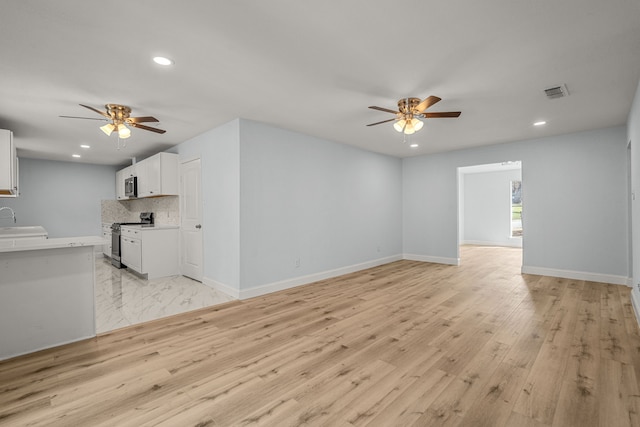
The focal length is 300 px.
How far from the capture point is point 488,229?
33.5 ft

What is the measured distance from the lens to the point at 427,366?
2328 millimetres

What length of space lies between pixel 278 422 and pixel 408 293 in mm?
3090

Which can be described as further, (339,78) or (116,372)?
(339,78)

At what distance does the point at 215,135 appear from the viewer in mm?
4637

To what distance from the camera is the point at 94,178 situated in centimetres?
807

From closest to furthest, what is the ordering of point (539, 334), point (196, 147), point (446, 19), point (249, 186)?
point (446, 19)
point (539, 334)
point (249, 186)
point (196, 147)

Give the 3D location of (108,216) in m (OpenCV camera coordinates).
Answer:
(-5.91, 0.08, 8.25)

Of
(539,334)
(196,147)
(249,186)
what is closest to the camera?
(539,334)

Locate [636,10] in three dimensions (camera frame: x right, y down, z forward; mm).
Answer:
(2093, -1342, 1952)

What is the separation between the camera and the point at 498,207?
10.0m

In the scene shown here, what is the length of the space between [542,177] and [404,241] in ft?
10.2

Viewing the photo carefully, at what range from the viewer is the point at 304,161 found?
501cm

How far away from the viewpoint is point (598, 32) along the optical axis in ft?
7.22

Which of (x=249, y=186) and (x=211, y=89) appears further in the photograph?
(x=249, y=186)

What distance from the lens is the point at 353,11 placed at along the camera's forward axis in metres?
1.96

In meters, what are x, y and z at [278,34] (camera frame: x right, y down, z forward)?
(-0.31, -1.33, 2.20)

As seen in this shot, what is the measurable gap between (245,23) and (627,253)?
6308 millimetres

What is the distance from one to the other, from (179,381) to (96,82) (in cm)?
291

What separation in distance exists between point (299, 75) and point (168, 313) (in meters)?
3.12

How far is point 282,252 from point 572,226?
200 inches

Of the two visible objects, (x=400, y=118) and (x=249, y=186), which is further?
(x=249, y=186)

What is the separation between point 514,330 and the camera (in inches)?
119
